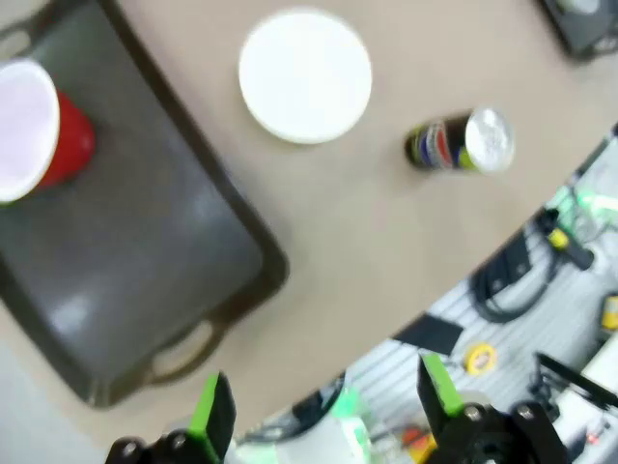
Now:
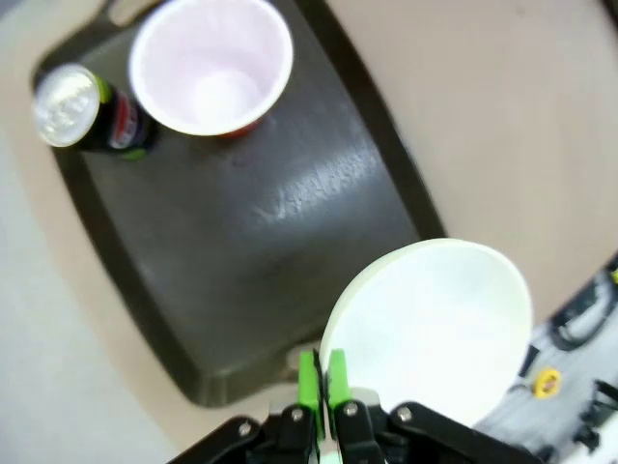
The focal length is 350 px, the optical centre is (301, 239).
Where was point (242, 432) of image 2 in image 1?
on the gripper
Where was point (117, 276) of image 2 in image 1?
[11, 305]
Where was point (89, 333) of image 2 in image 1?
[4, 352]
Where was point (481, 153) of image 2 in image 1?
hidden
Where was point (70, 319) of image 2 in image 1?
out of view
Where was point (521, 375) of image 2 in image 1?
[447, 354]
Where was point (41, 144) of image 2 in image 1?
out of view
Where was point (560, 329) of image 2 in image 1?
[487, 302]
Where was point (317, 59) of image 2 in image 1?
[133, 82]
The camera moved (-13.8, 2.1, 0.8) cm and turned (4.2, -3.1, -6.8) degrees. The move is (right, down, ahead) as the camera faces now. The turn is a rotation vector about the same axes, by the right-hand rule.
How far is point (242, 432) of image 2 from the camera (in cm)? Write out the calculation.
Match in image 1: it moves with the camera, so can't triangulate
Depth ≈ 9.0 cm
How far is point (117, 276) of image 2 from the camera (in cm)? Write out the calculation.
Match in image 1: (11, 305)
Lens distortion: too large to triangulate
Depth ≈ 28.4 cm
